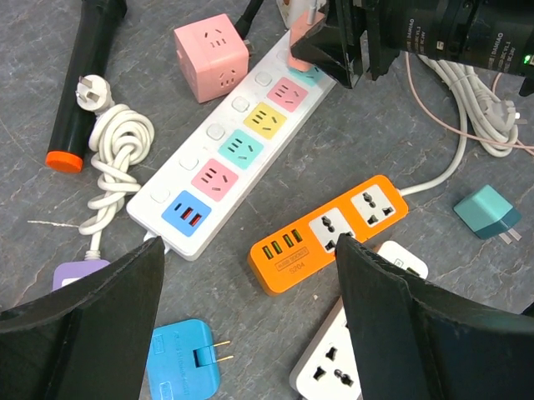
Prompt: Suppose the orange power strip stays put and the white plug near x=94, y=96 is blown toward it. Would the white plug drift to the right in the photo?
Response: yes

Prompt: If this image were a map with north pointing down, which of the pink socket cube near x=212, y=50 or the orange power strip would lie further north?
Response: the orange power strip

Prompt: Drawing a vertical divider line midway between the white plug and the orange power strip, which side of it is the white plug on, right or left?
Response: left

